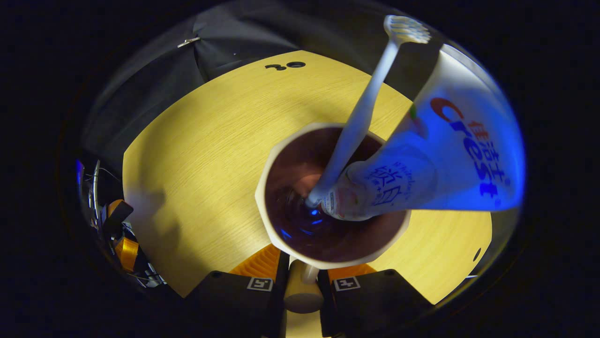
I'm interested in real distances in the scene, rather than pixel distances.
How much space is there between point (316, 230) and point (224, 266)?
153 mm

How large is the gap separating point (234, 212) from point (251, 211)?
2.5 cm

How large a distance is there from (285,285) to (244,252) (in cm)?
12.4

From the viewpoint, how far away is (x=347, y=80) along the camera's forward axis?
0.29 m

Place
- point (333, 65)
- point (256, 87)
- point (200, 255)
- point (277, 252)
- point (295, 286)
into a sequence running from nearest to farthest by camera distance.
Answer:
point (295, 286) < point (277, 252) < point (200, 255) < point (256, 87) < point (333, 65)

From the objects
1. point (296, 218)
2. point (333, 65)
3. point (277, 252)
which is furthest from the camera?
point (333, 65)

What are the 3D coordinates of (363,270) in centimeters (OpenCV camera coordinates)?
(4.0, 7.0, 7.0)

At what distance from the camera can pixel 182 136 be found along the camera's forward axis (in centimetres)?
24.4

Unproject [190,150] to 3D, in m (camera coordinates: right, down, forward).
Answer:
(-0.207, -0.049, 0.227)

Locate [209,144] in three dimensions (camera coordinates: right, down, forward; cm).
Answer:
(-16.0, -5.7, 22.9)

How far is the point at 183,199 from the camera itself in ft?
0.62

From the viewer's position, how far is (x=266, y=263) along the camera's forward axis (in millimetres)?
86

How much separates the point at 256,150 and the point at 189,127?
0.20 m

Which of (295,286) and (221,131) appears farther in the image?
(221,131)

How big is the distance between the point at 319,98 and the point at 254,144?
0.16 metres

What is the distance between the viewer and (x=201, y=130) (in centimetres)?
24.5

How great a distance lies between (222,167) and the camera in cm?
21.0

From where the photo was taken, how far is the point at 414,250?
0.473 feet

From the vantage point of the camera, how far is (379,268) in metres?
0.14

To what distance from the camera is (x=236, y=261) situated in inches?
6.14

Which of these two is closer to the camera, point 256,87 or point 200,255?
point 200,255

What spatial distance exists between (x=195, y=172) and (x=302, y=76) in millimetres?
342

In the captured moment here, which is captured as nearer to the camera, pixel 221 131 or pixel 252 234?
pixel 252 234
